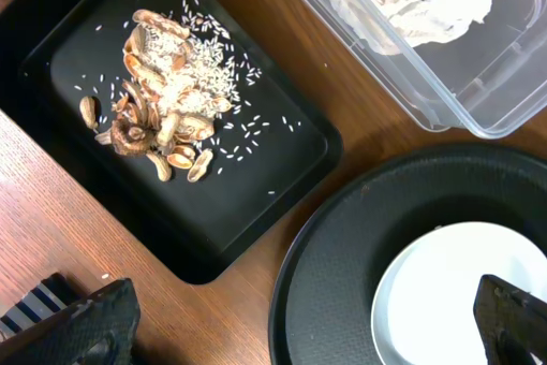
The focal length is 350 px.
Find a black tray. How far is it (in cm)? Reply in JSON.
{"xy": [197, 221], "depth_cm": 33.5}
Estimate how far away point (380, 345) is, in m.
0.342
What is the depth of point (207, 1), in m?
0.309
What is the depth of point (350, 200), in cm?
33.6
